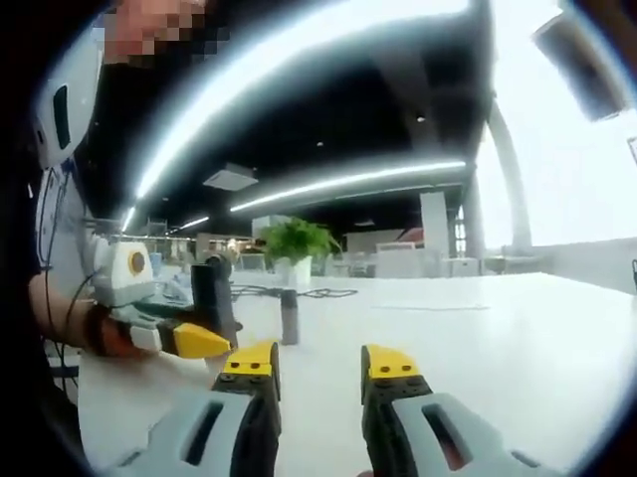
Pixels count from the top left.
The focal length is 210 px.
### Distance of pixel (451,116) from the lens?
It's roughly 212.6 centimeters from the lens.

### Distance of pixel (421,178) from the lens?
It's roughly 405.0 centimeters from the lens.

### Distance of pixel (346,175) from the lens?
It's roughly 402.8 centimeters from the lens.

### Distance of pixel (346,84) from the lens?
It's roughly 184.5 centimeters from the lens.

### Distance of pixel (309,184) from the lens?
It's roughly 434.8 centimeters from the lens.

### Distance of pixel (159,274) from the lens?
It's roughly 109.2 centimeters from the lens.

